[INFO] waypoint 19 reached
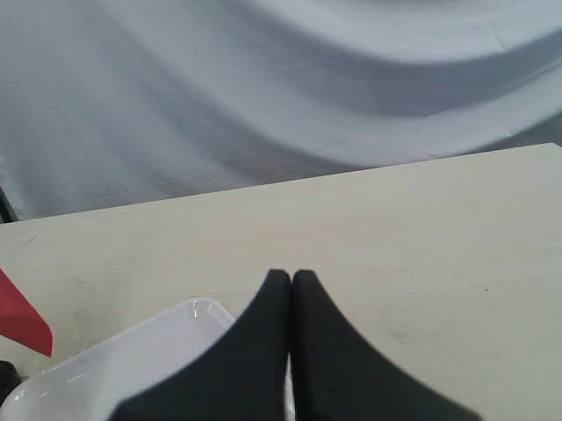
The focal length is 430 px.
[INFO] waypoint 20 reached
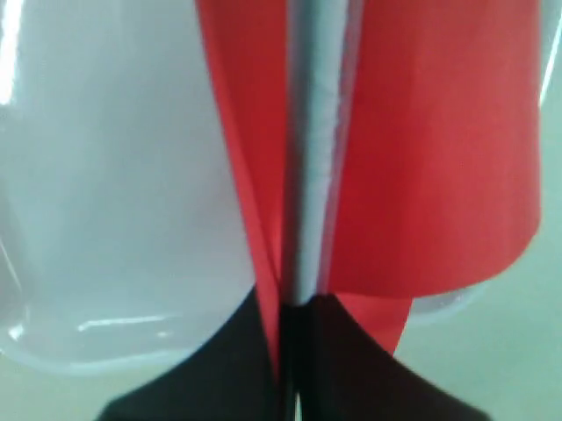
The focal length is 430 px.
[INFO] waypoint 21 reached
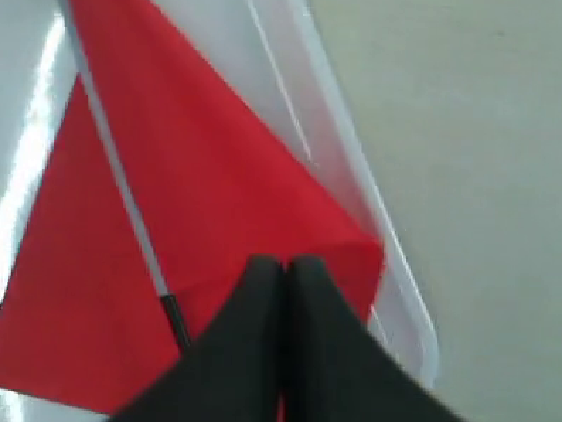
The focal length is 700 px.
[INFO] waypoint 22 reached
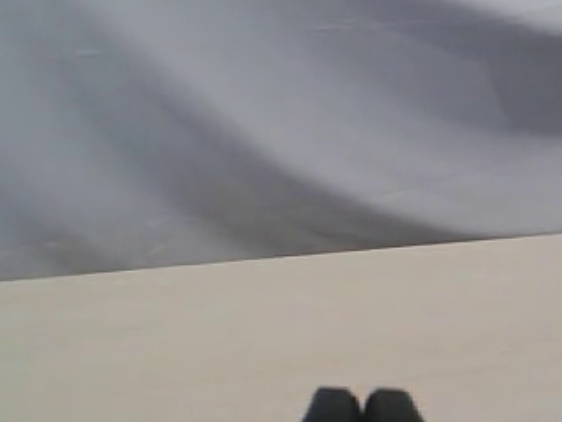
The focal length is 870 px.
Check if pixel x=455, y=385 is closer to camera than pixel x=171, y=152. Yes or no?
yes
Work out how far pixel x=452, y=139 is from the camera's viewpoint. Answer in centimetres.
approximately 102 centimetres
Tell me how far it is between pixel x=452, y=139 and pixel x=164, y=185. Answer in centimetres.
approximately 34 centimetres
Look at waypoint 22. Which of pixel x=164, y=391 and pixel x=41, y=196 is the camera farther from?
pixel x=41, y=196
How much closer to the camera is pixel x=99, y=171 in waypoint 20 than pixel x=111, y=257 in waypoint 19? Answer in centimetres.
44 centimetres
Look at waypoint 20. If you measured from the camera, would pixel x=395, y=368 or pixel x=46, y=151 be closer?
pixel x=395, y=368
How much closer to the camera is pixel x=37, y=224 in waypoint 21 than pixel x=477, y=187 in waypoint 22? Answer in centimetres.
77 centimetres
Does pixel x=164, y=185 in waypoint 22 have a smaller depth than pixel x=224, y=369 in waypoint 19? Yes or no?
no
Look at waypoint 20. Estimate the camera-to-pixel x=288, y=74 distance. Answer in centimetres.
approximately 13 centimetres
